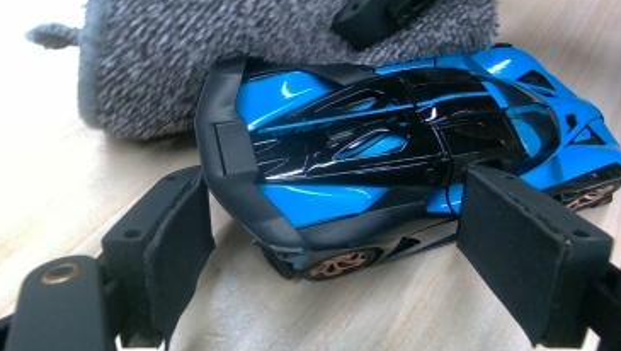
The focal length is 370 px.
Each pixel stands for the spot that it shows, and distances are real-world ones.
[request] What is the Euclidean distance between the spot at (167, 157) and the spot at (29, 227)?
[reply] The distance is about 4.6cm.
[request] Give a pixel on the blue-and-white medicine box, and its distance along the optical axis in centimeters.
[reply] I can't answer that: there isn't a blue-and-white medicine box in the photo.
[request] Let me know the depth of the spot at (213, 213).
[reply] Roughly 11.1cm.
